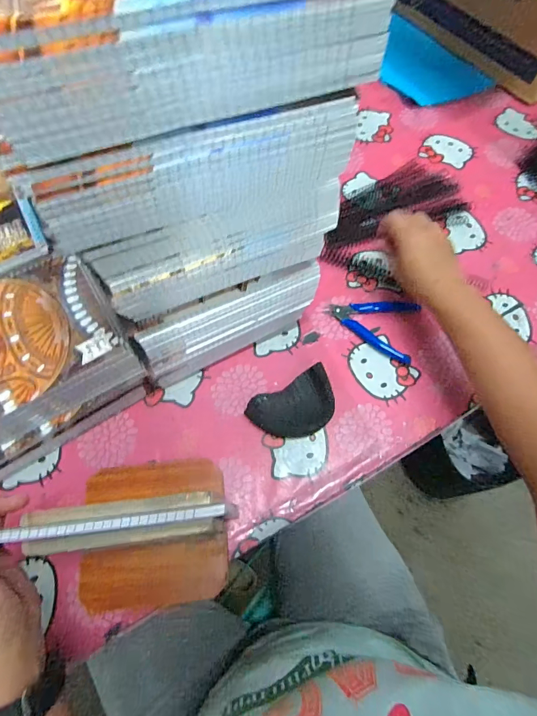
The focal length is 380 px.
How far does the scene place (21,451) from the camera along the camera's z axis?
38.5cm

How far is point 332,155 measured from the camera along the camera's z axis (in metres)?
0.254

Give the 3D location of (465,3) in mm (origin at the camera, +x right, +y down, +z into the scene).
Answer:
(344, -620, 664)

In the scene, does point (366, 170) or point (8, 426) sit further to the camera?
point (366, 170)

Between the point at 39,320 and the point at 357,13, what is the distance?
35.7 centimetres

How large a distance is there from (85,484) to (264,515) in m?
0.202

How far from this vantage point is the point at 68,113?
18.0 cm

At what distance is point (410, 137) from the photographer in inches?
25.04

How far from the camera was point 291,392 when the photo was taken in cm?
44.9

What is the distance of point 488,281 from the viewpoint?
0.519m

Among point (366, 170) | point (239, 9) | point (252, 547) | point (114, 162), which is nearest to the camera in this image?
point (239, 9)

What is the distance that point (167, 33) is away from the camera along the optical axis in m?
0.167

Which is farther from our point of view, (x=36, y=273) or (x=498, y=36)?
(x=498, y=36)

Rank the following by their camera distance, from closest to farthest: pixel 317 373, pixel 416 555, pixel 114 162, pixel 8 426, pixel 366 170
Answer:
pixel 114 162 → pixel 8 426 → pixel 317 373 → pixel 366 170 → pixel 416 555

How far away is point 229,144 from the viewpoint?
8.73 inches

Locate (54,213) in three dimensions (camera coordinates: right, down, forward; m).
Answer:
(-0.123, -0.083, 0.218)

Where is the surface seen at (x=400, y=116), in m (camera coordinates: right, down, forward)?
(0.228, -0.417, 0.656)

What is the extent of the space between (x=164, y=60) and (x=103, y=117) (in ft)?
0.131

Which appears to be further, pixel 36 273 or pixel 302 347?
pixel 302 347

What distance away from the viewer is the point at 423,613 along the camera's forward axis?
47.1 cm

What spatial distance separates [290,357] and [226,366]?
81 mm

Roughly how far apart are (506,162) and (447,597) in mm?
1104

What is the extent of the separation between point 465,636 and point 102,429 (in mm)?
1145
